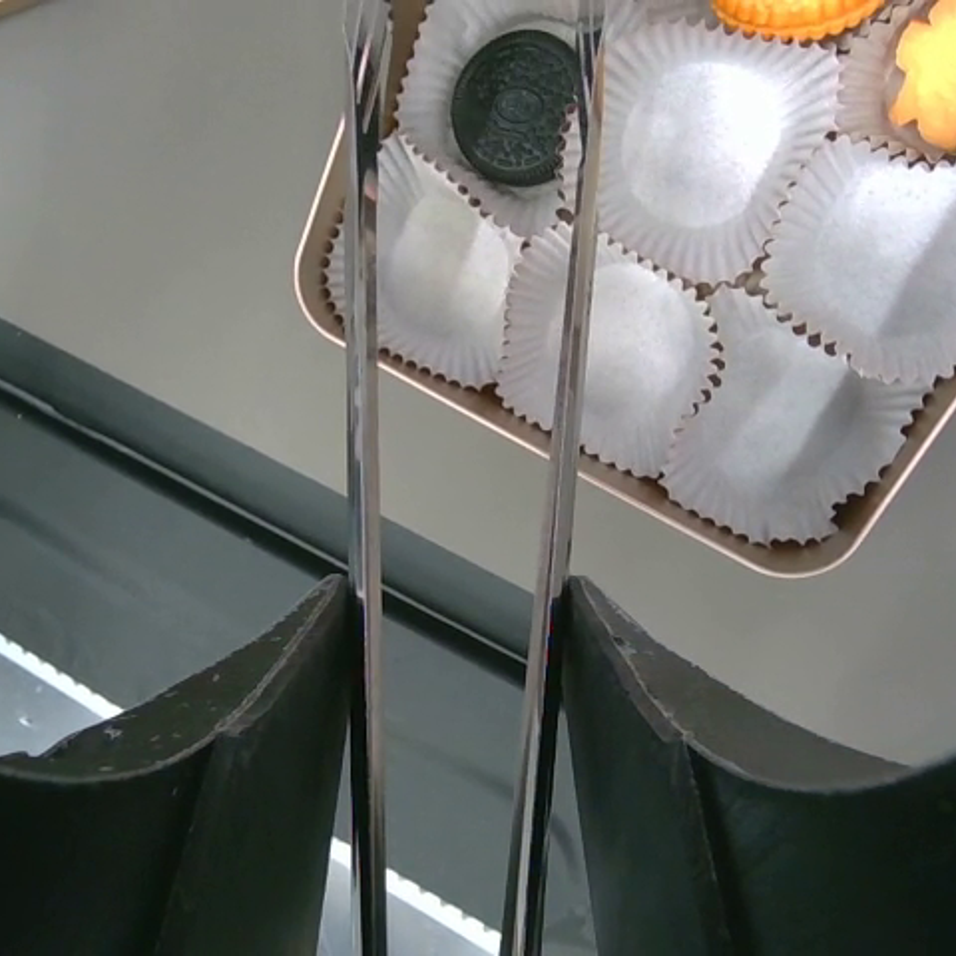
The left/right gap between the gripper fingers and the dark rail at column 82, row 399 measures 177 millimetres left.
The straight-line distance between the gripper tips and the black cookie at column 516, row 82 is 175 millimetres.
Measured along the approach axis, the fingertips are short of the dark rail at column 82, row 399 by 180 millimetres.
